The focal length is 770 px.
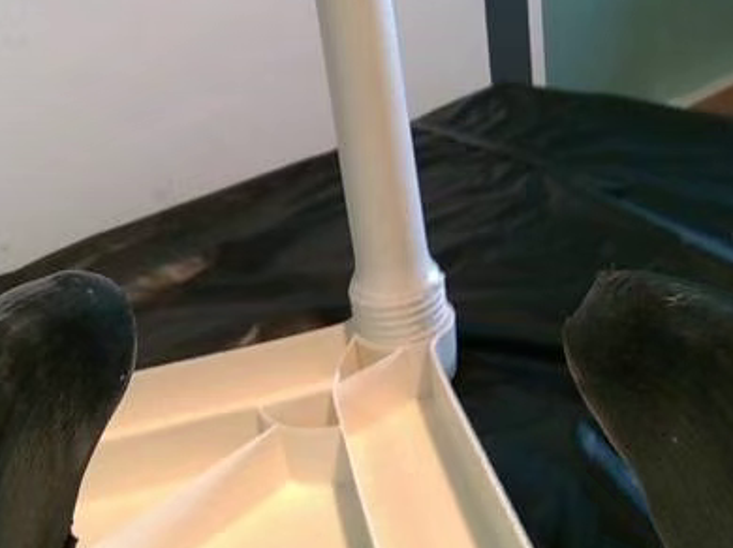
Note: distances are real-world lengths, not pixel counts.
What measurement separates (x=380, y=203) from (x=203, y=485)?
146mm

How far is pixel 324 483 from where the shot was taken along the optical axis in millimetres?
328

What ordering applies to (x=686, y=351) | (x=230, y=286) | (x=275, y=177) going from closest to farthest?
(x=686, y=351) < (x=230, y=286) < (x=275, y=177)

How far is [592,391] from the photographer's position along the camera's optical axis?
10.3 cm

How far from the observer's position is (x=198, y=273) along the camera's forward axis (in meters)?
0.576

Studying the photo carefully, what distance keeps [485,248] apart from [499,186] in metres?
0.106

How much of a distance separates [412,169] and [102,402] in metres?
0.262

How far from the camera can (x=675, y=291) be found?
0.089 m

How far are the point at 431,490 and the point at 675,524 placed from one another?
9.17 inches

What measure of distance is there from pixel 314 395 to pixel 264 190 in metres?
0.383

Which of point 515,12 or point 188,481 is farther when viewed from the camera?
point 515,12

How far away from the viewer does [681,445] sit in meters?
0.083

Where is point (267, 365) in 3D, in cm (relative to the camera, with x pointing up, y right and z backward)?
(-4.8, -5.2, -39.6)

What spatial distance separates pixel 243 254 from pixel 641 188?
301 millimetres

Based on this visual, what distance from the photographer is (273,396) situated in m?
0.376

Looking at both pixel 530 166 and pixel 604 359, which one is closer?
pixel 604 359

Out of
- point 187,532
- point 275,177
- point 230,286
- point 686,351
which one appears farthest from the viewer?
point 275,177

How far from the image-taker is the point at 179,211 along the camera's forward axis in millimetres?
696

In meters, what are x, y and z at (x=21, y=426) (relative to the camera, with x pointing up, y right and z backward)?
(-0.014, -0.032, -0.068)

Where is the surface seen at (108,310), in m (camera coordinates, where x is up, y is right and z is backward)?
(-0.005, -0.032, -0.091)

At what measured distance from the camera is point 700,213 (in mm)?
518

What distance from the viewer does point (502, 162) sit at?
672 millimetres

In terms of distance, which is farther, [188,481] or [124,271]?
[124,271]
